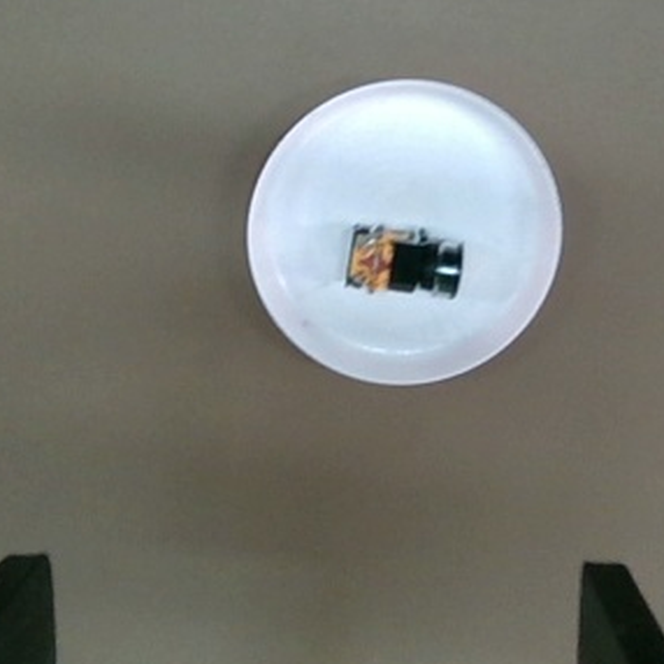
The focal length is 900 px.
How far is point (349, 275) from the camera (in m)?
0.52
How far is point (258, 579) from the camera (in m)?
0.60
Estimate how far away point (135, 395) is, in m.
0.56
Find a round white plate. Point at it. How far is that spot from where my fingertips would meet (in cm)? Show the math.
Where the fingertips would meet: pixel (325, 584), depth ≈ 16.4 cm
Round white plate: pixel (402, 154), depth ≈ 52.4 cm
Ahead = object depth - fingertip depth = 52.4 - 16.4 = 36.0 cm
Right of the fingertips ≈ 2.1 cm
Down from the fingertips ≈ -11.9 cm
Straight-line distance = √(ahead² + right² + down²) = √(36.0² + 2.1² + (-11.9)²) = 38.0 cm
